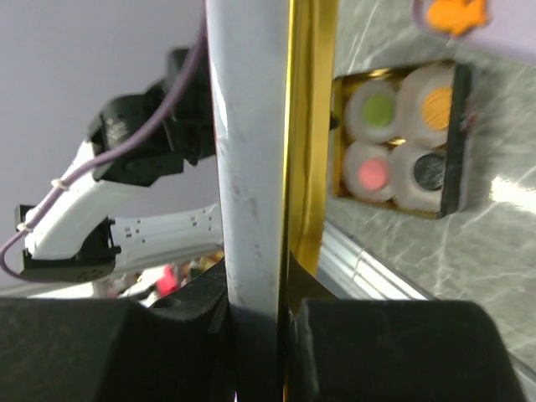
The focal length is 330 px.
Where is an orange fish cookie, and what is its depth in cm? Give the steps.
Position in the image: (453, 17)
Edges: (427, 18), (488, 18)
Apparent size = 488 - 427 = 61 px
Actual size ~ 6.0 cm
Distance from the camera = focal length * actual size / apparent size = 330 * 6.0 / 61 = 32.5 cm
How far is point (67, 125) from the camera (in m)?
0.667
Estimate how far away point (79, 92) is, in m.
0.655
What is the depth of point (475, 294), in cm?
38.4
